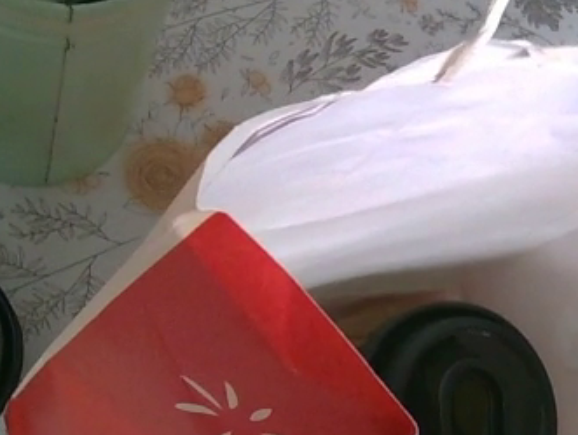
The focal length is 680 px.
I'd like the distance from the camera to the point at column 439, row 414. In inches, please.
9.5
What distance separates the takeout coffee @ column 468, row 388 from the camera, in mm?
250
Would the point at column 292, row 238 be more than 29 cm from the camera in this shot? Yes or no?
No.
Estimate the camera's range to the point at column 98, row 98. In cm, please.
29.7
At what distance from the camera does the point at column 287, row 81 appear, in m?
0.438
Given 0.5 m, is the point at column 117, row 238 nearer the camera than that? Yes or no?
Yes.
